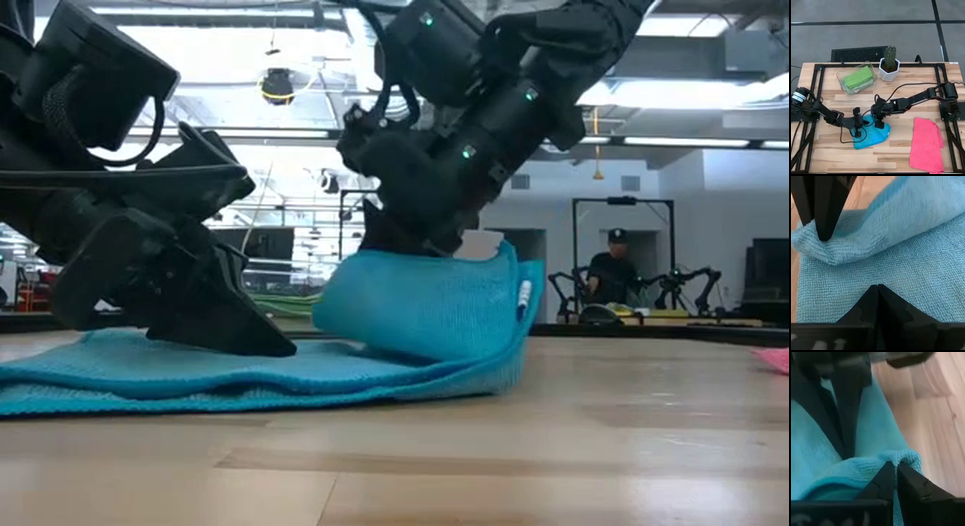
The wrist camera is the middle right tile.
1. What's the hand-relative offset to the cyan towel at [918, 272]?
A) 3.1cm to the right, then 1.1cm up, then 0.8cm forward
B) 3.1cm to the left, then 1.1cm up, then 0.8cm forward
A) 3.1cm to the right, then 1.1cm up, then 0.8cm forward
